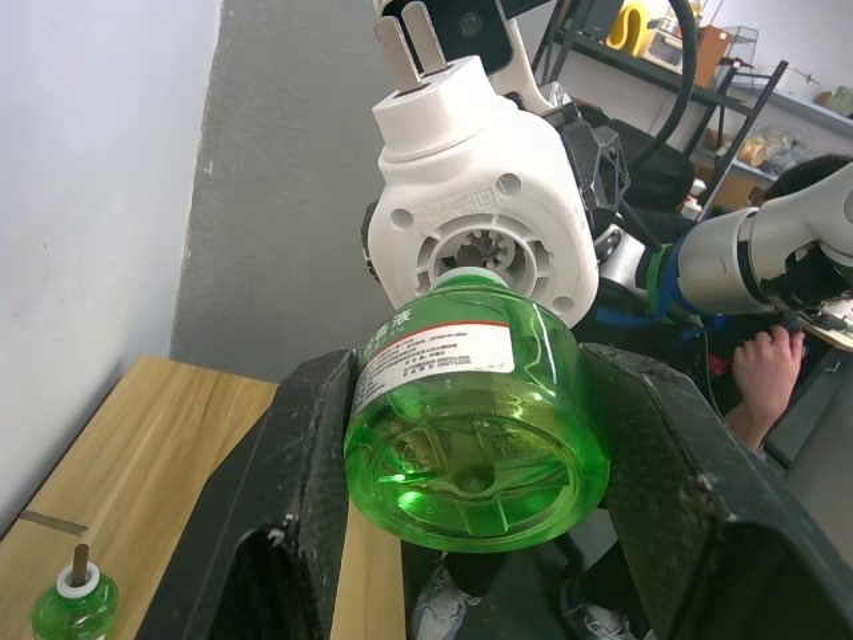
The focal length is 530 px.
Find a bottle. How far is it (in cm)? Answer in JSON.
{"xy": [475, 454], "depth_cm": 8.4}
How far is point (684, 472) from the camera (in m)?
0.060
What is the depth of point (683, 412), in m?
0.067
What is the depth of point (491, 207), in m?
0.122
